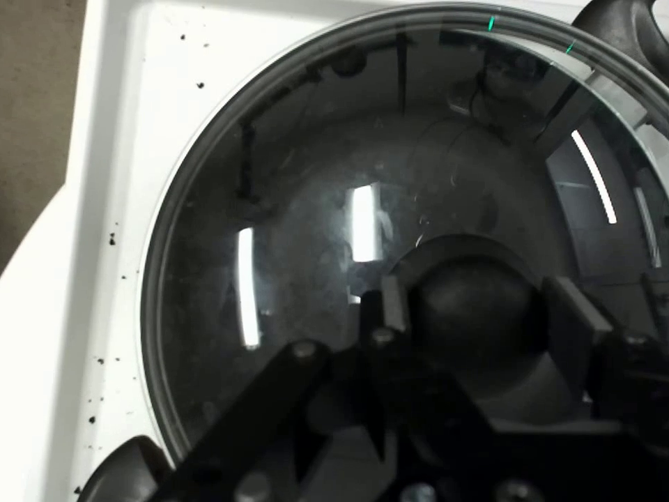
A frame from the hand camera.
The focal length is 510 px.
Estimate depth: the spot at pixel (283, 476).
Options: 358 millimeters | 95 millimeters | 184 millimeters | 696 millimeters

95 millimeters

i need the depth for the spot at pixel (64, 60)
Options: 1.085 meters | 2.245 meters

1.085 meters

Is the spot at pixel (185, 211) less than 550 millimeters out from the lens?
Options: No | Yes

Yes

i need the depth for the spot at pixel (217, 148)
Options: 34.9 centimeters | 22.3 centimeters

22.3 centimeters

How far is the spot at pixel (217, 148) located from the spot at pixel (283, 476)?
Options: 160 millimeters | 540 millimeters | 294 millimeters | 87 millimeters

160 millimeters

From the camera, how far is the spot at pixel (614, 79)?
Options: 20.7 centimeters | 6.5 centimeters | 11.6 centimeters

20.7 centimeters

